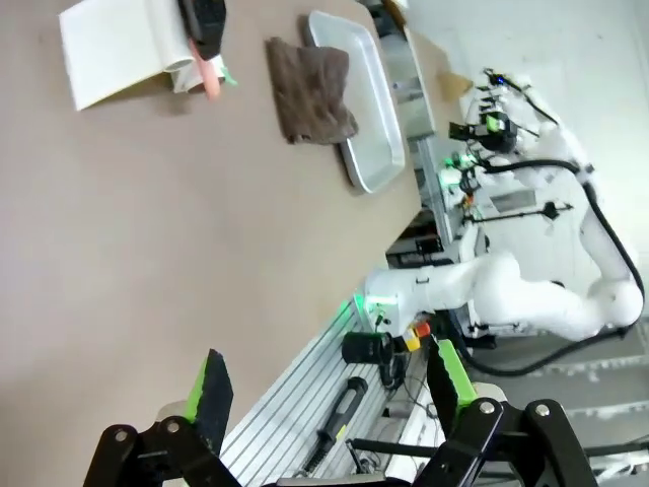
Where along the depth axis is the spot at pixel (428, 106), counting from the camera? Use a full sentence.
From where the picture was taken, the spot at pixel (428, 106) is about 184.7 centimeters away.
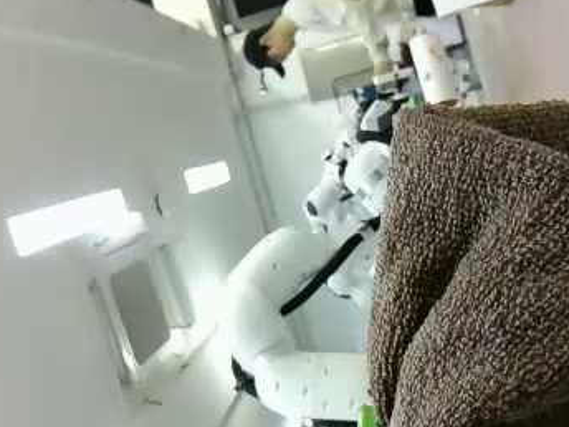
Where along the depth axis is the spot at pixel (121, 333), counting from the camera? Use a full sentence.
From where the picture was taken, the spot at pixel (121, 333) is about 304.7 centimeters away.
